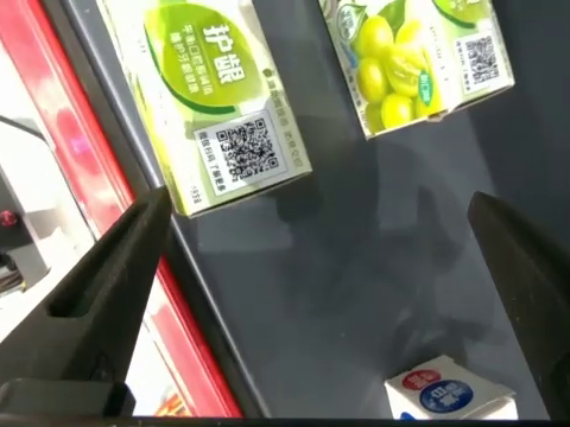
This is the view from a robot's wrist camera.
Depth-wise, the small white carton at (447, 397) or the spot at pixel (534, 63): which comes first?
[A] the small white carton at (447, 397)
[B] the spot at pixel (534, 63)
[A]
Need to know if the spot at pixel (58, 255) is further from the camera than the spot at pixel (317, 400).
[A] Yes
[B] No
[A]
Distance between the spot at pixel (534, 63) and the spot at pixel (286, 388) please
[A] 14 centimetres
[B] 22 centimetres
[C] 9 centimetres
[B]
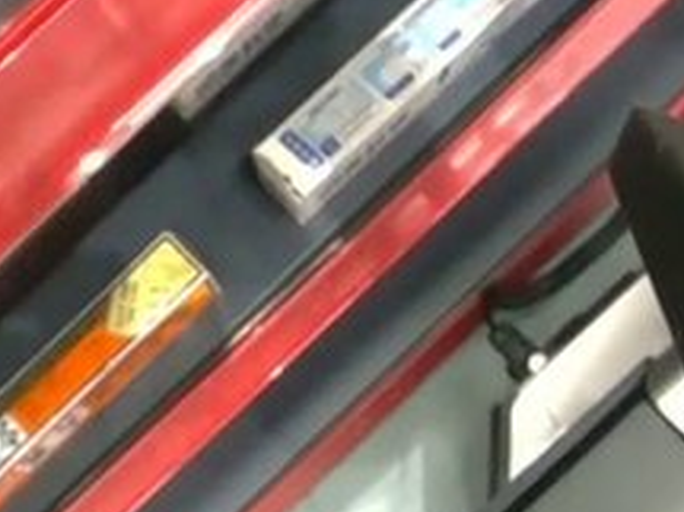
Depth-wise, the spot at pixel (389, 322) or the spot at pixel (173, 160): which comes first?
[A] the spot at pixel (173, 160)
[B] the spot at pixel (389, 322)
[A]
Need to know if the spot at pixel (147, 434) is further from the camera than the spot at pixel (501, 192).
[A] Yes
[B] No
[B]
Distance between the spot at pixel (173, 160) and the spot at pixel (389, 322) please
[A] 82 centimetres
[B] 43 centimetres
[B]
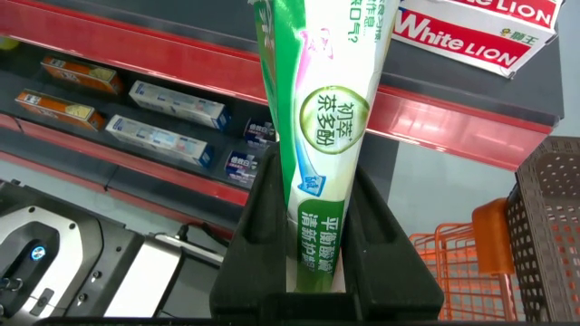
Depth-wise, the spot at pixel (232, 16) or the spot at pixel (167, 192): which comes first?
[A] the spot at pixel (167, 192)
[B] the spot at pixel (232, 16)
[B]
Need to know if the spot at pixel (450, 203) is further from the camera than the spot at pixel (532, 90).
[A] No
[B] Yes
[B]
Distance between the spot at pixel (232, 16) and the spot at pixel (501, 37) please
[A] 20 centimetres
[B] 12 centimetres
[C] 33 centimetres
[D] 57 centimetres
[A]
